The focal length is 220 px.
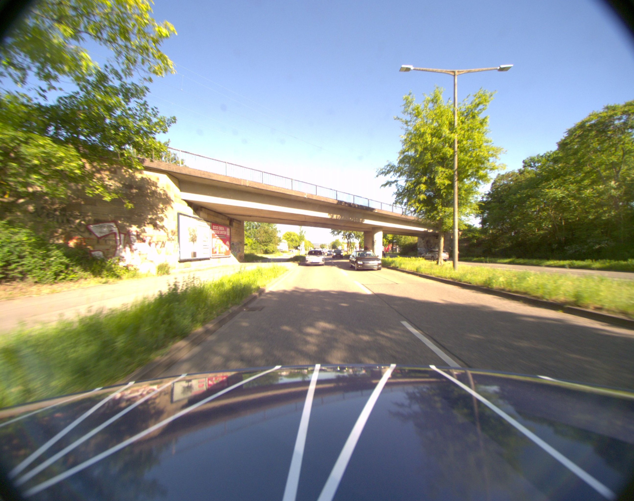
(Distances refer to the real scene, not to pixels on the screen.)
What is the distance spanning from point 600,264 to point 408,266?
604 inches

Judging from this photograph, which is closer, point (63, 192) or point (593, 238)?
point (63, 192)

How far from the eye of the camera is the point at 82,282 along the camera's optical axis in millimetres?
8376

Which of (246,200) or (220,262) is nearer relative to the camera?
(246,200)

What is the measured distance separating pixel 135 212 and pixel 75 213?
79.5 inches

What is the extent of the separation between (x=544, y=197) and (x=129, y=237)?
38.5m

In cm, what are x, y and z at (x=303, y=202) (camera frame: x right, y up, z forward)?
(-127, 427, 1895)

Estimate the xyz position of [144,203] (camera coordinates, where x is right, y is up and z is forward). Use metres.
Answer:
(-8.69, 2.49, 11.14)

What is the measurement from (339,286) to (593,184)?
115 ft

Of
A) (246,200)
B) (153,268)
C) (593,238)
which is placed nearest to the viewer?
(153,268)

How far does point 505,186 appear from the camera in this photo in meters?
34.2

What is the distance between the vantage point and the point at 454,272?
12.6 meters

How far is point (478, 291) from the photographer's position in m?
7.89

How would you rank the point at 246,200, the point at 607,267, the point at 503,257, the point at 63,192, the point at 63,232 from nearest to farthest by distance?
the point at 63,192
the point at 63,232
the point at 246,200
the point at 607,267
the point at 503,257

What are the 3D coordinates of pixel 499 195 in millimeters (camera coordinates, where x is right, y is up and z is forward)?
(27615, 8845, 34012)

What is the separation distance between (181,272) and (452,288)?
14.1 meters

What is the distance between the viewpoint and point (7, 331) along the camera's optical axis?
425 cm

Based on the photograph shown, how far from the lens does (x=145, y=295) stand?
25.1ft

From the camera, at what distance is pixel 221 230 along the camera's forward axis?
60.3 ft

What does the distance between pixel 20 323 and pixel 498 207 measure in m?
41.2

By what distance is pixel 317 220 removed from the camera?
2222cm

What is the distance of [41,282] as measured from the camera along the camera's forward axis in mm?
7105

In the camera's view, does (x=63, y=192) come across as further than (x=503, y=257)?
No
